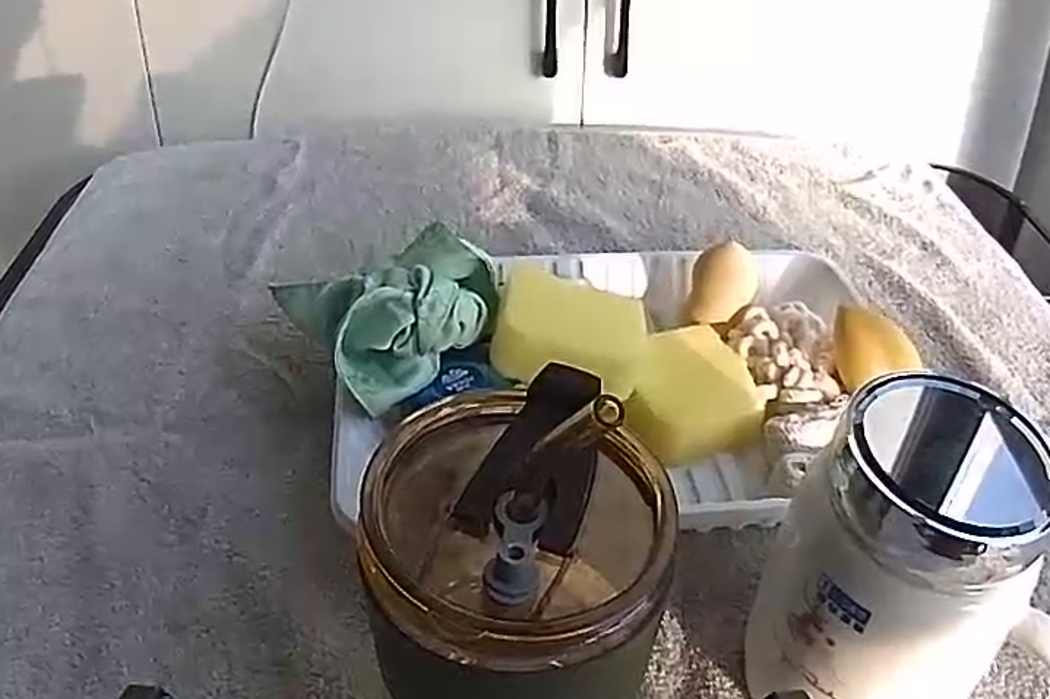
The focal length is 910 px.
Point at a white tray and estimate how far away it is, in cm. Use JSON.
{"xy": [724, 493], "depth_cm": 39.0}
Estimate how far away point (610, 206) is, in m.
0.58
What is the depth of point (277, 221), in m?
0.58
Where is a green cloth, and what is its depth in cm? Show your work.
Position in the image: (391, 322)
Edge pixels: (332, 350), (466, 241)
Apparent size = √((466 − 332)² + (350 − 241)²) = 173 px
Actual size ≈ 7.7 cm
Distance = focal length × actual size ÷ apparent size = 910 × 7.7 ÷ 173 = 40.5 cm
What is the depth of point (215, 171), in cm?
64.2
